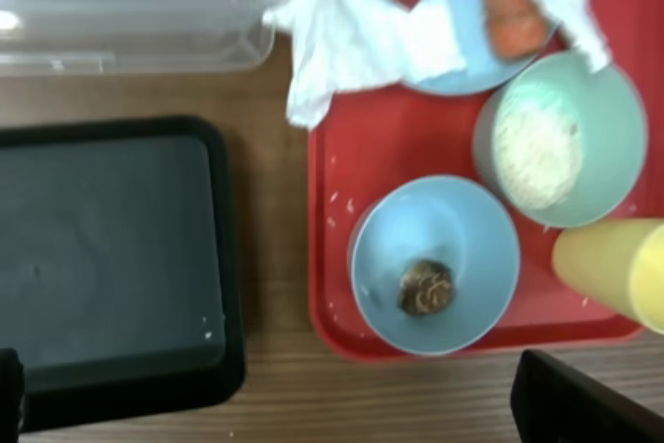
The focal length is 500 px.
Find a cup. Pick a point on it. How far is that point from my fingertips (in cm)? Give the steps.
Where the fingertips would meet: pixel (269, 374), depth ≈ 9.5 cm
Cup: pixel (649, 265), depth ≈ 35.2 cm
Forward = object depth - fingertip depth = 35.2 - 9.5 = 25.7 cm
Right of the fingertips ≈ 26.6 cm
Down from the fingertips ≈ 1.5 cm
Total distance = sqrt(forward^2 + right^2 + down^2) = sqrt(25.7^2 + 26.6^2 + 1.5^2) = 37.0 cm
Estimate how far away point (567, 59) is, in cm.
33.4
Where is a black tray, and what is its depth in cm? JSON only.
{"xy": [33, 240], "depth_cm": 32.9}
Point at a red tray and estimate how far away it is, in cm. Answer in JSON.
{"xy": [390, 138], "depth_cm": 36.6}
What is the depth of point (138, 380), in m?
0.348
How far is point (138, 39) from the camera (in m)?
0.328
